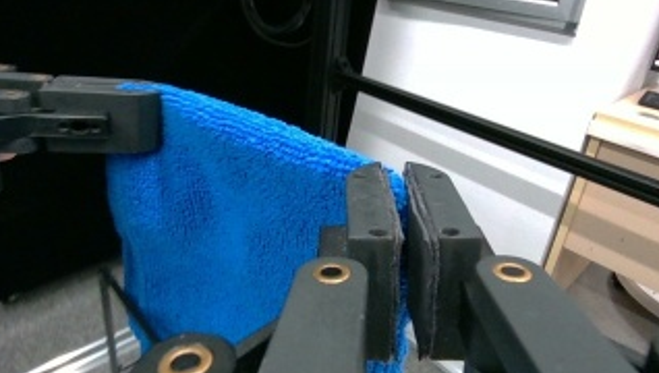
Input: How far off is the towel at (216, 235) from whoever took this picture? (in inches) Number only.
Output: 7.0
Input: Taking 100 inches as the threshold, is the point at (432, 102) beyond it from the camera?
Output: Nope
Input: Is the point at (477, 318) nearer the camera than the point at (166, 94), or is it the reverse?
Output: point at (477, 318)
Input: how far away is the point at (222, 181) from the camera in this shot
(in inches) Number only.
Output: 6.7
Input: What's the depth of the point at (274, 168) in this frame? (in inches) Number only.
Output: 5.7
Input: How far is the point at (602, 204) from where the picture was taken? (in inches) Number only.
Output: 47.0
Input: Between the point at (274, 168) and the point at (432, 102), what's the distance? (in inches) Number only.
Output: 40.1
Input: How far is the point at (415, 106) from me, looking through this camera? (in inches) Number only.
Output: 44.5
